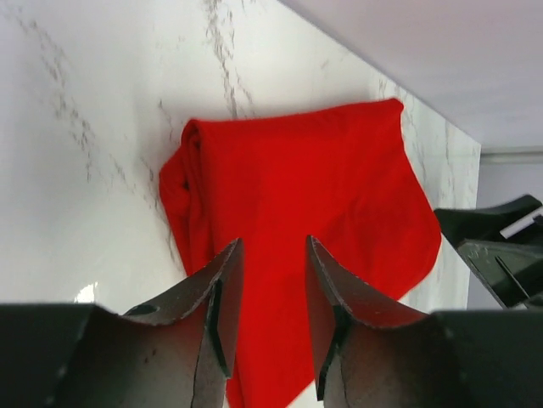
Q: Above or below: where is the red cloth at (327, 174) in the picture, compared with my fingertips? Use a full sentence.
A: In the picture, the red cloth at (327, 174) is above the fingertips.
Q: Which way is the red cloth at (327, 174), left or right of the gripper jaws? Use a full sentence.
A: The red cloth at (327, 174) lies to the gripper's right.
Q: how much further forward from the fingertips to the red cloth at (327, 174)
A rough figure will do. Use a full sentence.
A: Projected onto the approach axis, the distance from the fingertips to the red cloth at (327, 174) comes to 10 centimeters.
